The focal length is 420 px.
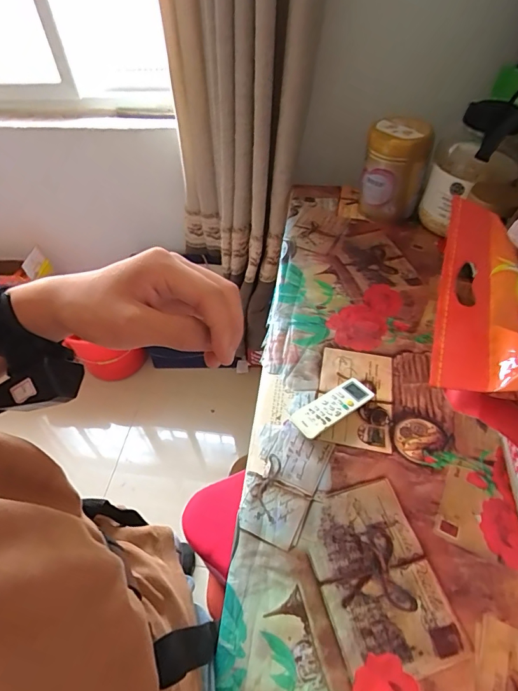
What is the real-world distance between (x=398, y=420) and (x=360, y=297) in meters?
0.27

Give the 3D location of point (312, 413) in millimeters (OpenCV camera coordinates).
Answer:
(77, 100, 605)

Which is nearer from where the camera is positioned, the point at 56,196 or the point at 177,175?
the point at 177,175

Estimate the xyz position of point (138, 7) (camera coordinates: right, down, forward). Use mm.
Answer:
(-269, -755, 928)

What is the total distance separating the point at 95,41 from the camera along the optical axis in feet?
3.66

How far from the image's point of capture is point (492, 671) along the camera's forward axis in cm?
42.9

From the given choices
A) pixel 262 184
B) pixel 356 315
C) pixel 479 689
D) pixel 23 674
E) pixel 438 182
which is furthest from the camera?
pixel 262 184

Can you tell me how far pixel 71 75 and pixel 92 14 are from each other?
9.51 inches

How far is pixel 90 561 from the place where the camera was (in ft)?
0.85

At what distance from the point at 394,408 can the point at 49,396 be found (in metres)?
0.50

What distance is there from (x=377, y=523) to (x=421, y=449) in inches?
5.09

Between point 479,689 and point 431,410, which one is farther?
point 431,410

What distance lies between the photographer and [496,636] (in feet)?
1.47

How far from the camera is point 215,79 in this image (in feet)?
3.13

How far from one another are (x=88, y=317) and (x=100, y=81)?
1264 mm

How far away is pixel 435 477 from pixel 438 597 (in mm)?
146

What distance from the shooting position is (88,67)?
1198 millimetres

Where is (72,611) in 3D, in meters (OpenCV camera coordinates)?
(-0.105, 0.150, 0.234)

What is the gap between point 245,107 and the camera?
3.225 ft

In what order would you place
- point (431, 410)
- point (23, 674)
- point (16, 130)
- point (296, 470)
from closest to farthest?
point (23, 674), point (296, 470), point (431, 410), point (16, 130)

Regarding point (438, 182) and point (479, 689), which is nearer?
point (479, 689)

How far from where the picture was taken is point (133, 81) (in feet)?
3.75

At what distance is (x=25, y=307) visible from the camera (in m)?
0.29
